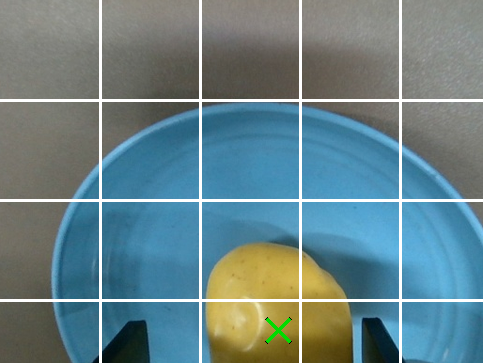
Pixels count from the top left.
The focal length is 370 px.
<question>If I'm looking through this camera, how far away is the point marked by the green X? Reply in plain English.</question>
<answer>The point marked by the green X sits about 13.6 centimeters away.</answer>
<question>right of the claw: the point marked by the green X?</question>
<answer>Yep</answer>
